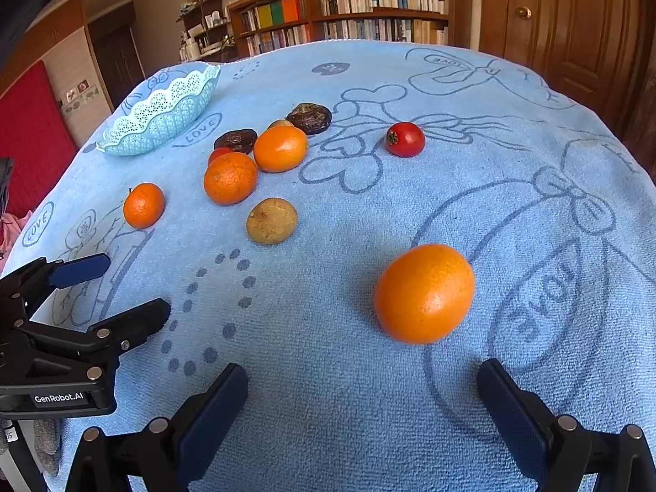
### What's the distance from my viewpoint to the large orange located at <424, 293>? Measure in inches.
Approximately 3.8 in.

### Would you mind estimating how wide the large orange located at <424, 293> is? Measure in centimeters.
Roughly 4.1 cm.

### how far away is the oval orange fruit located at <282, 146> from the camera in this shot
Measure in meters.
The camera is 0.176 m from the oval orange fruit located at <282, 146>.

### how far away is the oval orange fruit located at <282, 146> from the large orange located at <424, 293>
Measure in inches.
It comes to 5.9 in.

